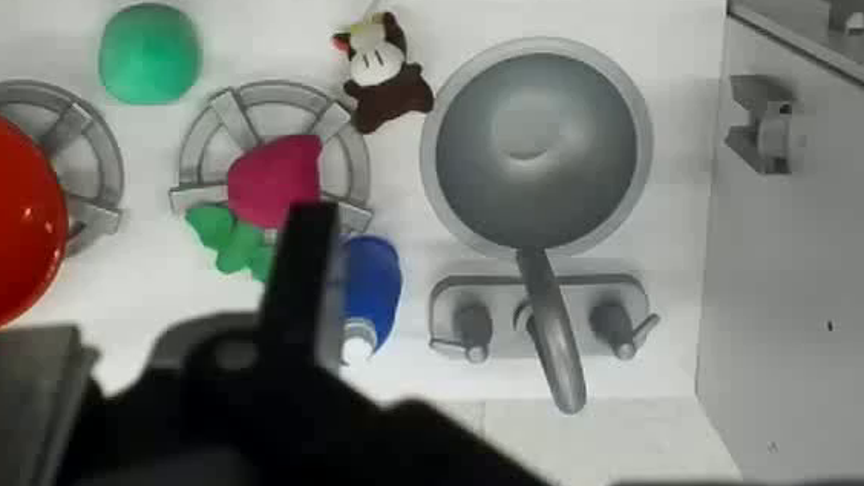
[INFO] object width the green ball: 6cm
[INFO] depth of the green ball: 70cm
